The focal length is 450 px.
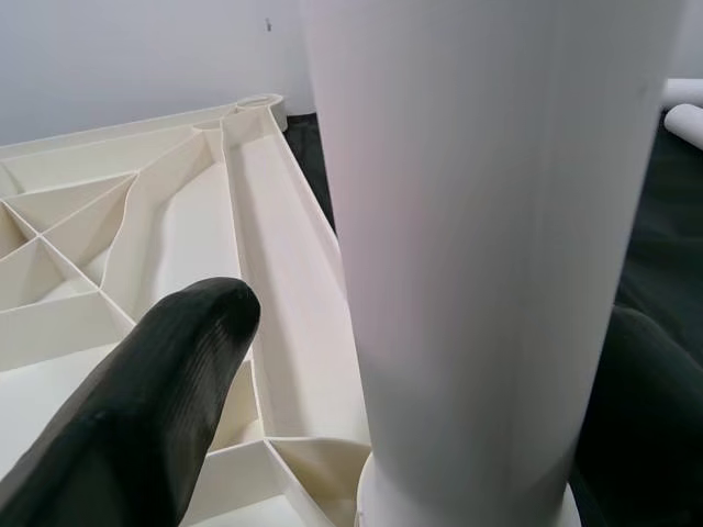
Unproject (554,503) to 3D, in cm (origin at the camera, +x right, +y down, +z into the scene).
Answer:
(3.2, 3.9, 7.0)

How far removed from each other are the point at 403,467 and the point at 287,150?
1.106ft

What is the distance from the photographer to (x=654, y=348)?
0.211ft

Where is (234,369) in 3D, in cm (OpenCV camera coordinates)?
(-2.0, 1.9, 7.8)

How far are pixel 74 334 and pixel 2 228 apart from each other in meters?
0.122

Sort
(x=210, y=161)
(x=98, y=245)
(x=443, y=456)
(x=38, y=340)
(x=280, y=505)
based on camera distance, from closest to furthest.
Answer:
1. (x=443, y=456)
2. (x=280, y=505)
3. (x=38, y=340)
4. (x=98, y=245)
5. (x=210, y=161)

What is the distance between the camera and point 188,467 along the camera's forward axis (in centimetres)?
6.2

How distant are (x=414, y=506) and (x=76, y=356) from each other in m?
0.200

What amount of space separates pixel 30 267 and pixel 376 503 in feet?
0.802

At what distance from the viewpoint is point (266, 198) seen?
328 millimetres

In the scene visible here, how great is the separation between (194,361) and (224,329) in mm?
11

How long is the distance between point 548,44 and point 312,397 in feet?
0.508

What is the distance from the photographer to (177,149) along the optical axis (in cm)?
37.0

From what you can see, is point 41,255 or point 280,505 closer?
point 280,505

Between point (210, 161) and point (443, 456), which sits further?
point (210, 161)

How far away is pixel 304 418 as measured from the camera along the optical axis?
6.28 inches

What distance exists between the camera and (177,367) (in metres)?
0.063

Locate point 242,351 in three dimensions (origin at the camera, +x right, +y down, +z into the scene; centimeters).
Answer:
(-2.0, 1.7, 8.1)

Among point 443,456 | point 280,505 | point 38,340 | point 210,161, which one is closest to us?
point 443,456

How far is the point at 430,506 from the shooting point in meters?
0.068

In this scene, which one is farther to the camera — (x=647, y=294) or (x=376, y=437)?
(x=647, y=294)

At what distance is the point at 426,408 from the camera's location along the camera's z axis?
59 millimetres

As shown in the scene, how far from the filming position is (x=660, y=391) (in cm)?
6.1
